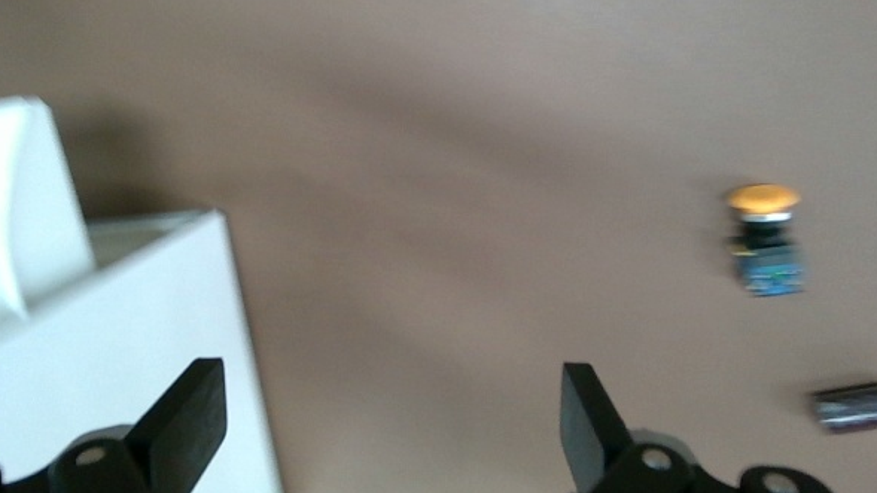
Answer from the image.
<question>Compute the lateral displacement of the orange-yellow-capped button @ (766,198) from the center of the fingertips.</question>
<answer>right 256 mm</answer>
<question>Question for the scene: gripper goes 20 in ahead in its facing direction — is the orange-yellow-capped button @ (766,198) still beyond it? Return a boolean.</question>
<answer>false</answer>
